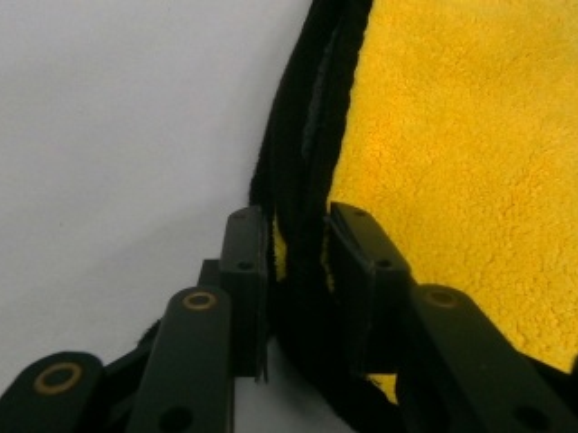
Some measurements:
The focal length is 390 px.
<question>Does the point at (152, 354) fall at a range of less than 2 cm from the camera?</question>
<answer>no</answer>
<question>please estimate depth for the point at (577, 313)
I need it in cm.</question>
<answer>12.2 cm</answer>
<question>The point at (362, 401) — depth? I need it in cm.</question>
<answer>8.3 cm</answer>
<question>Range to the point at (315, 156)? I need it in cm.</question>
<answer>11.5 cm</answer>
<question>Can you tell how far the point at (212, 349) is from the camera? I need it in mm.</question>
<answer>58 mm</answer>
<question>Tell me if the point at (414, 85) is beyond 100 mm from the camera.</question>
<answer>yes</answer>
